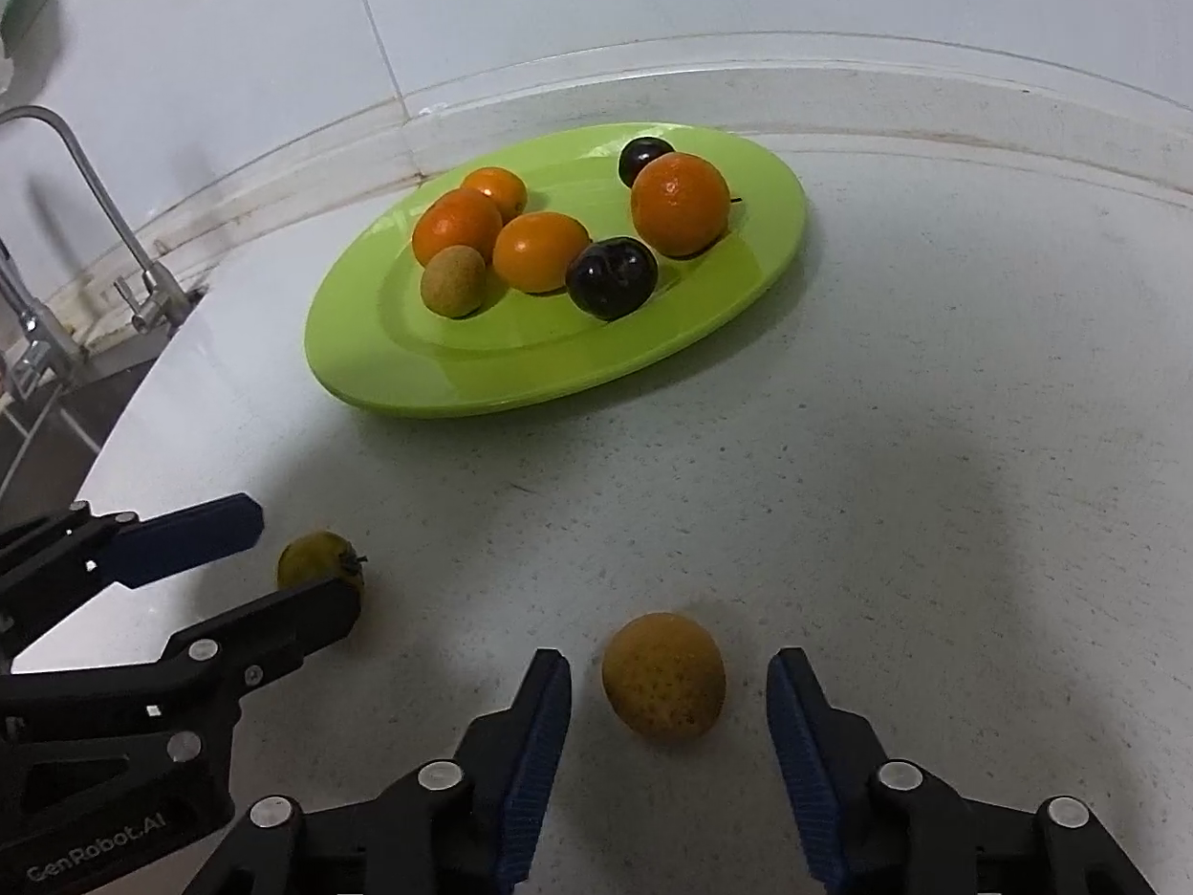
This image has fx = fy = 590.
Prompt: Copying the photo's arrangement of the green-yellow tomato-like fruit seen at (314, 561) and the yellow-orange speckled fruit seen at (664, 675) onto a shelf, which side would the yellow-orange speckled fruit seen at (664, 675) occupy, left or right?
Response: Right.

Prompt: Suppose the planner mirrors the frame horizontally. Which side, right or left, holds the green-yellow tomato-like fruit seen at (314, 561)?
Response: Right.

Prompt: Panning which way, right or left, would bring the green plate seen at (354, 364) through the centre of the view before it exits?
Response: Left.

